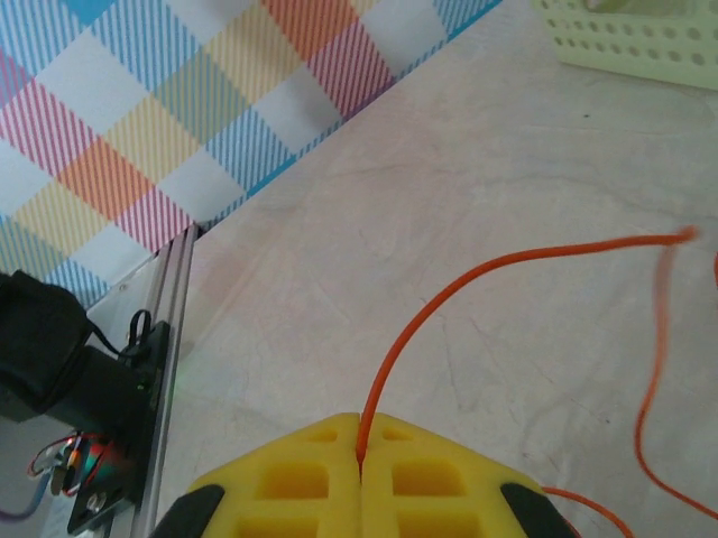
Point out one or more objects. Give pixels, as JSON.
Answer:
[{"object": "orange cable", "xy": [505, 260]}]

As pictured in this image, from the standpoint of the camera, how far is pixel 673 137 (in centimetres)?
24.6

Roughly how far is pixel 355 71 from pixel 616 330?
495 mm

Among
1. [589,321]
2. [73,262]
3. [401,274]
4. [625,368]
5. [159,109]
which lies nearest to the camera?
[625,368]

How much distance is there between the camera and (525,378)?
0.683 ft

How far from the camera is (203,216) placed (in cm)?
64.6

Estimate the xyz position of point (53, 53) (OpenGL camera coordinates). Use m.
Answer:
(-0.341, 0.247, -0.495)

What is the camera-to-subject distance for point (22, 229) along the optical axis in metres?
0.597

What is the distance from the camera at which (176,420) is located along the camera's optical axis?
0.351 metres

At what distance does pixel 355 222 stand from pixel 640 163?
0.700 feet

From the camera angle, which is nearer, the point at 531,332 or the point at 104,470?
the point at 531,332

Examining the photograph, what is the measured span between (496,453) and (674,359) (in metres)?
0.082

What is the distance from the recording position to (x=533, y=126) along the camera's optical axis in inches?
12.89

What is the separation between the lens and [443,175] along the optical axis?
354 millimetres

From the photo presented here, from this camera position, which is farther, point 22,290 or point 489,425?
point 22,290

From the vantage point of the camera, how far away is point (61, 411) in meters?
0.338

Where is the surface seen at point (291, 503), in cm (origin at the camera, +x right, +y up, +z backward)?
(-0.9, -3.2, -6.0)

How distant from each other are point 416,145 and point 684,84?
20.4 cm
